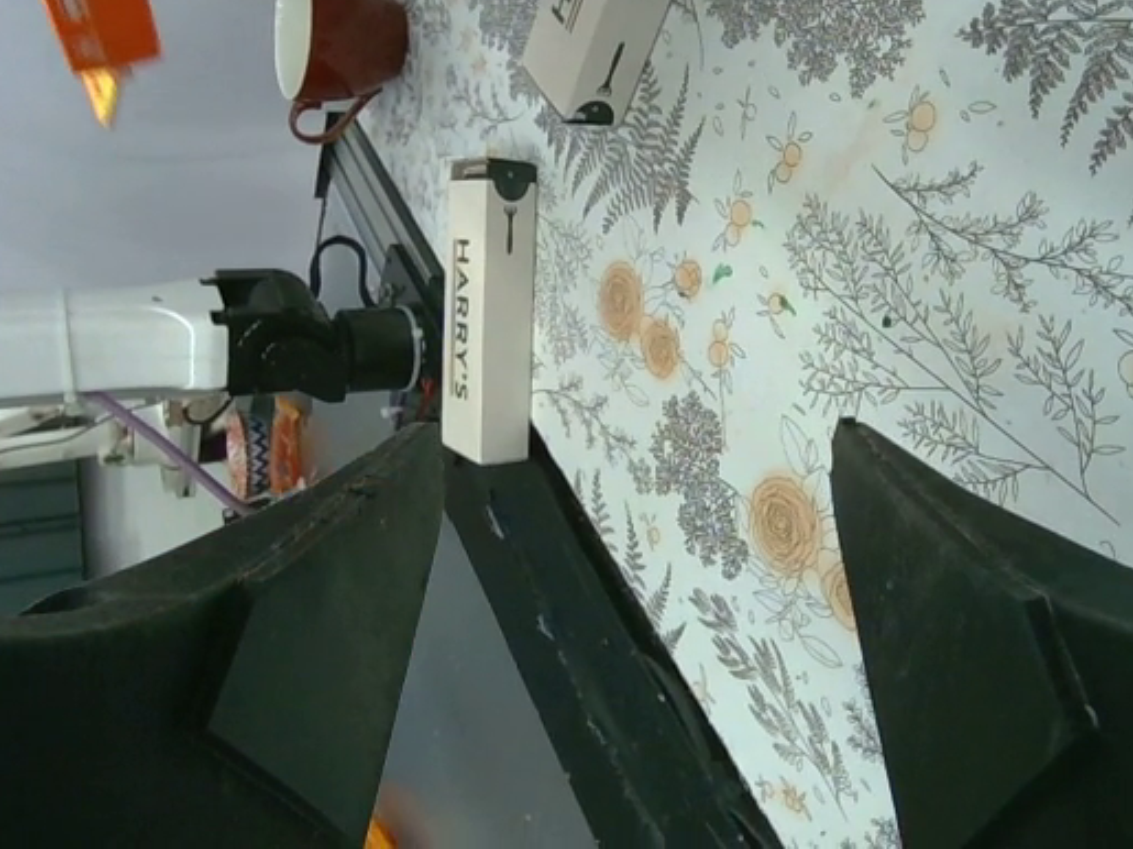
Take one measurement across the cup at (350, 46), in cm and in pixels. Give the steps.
Actual size ≈ 10.5 cm
Edges: (276, 46), (408, 46)
Apparent size = 408 - 276 = 132 px
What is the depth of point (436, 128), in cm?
63.3
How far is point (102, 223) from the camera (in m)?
0.794
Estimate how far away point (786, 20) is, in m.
0.336
